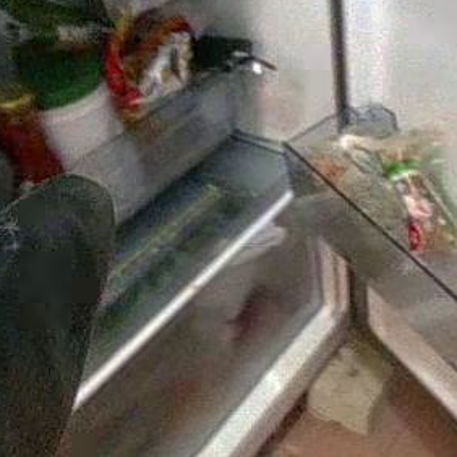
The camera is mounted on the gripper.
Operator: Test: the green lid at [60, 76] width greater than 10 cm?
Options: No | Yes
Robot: No
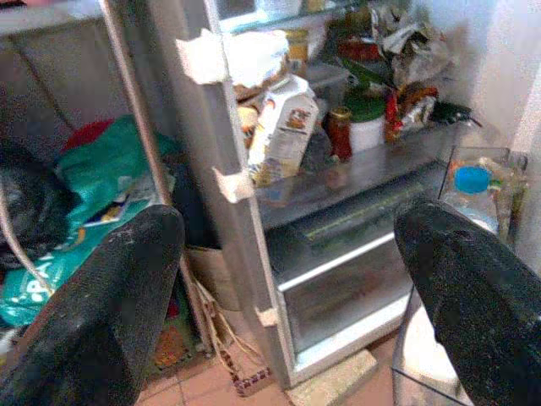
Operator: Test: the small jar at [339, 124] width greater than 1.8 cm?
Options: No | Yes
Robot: Yes
